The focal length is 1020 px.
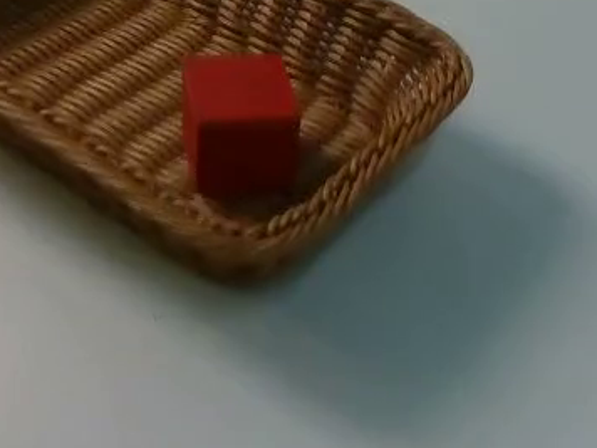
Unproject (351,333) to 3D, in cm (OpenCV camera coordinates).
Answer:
(2.6, 5.3, 49.1)

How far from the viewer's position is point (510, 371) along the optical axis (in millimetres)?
485

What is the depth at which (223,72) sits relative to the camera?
518mm

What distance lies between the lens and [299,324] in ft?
1.612

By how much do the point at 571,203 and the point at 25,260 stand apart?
29.5 centimetres

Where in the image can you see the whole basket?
(346, 158)

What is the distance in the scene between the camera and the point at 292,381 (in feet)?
1.534

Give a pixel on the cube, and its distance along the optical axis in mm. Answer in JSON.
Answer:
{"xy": [240, 118], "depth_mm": 496}

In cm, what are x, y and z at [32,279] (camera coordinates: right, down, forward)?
(-12.7, 2.7, 49.3)

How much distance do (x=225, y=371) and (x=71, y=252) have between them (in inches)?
4.05

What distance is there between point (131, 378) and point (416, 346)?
13.6cm

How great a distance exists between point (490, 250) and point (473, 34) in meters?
0.194

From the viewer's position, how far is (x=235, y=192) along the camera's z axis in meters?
0.529

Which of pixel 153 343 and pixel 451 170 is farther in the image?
pixel 451 170

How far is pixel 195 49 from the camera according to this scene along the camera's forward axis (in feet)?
2.004

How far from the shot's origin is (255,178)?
52.6 centimetres

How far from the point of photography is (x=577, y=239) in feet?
1.813

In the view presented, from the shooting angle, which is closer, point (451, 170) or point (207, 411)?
point (207, 411)
